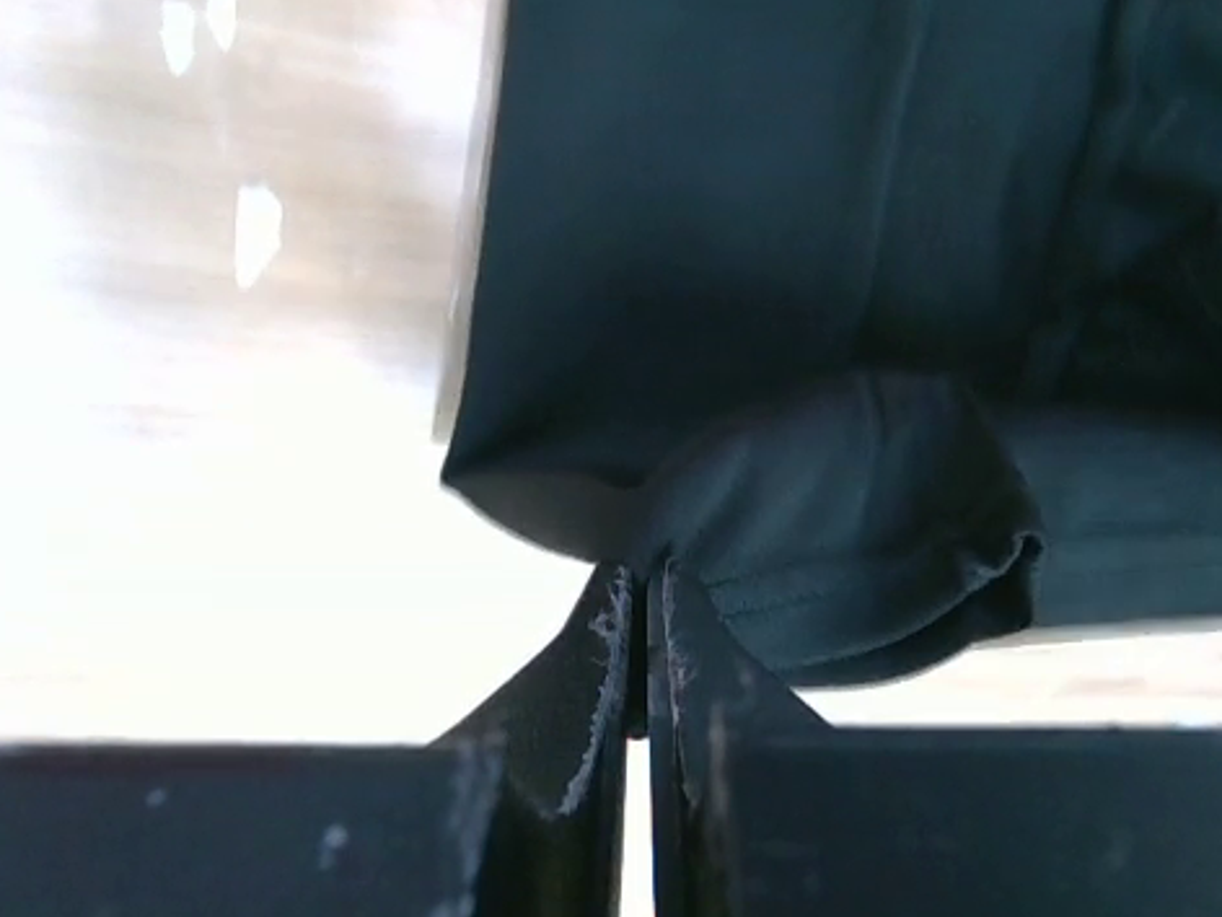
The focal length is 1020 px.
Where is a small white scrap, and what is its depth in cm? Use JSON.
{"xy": [257, 200], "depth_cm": 21.9}
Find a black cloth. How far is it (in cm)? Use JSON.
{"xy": [912, 301], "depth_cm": 27.1}
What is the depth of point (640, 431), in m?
0.252
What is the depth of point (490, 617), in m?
0.266
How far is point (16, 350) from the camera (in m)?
0.215
